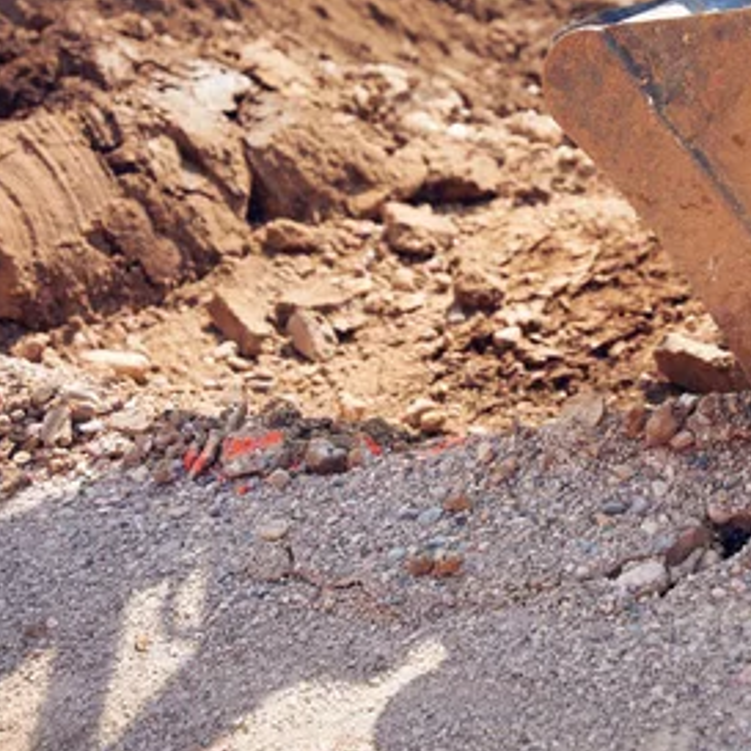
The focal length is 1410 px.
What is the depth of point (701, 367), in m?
3.898
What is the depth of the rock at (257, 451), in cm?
365.0
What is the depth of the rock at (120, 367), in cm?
429.3
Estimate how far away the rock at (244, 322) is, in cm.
464.8
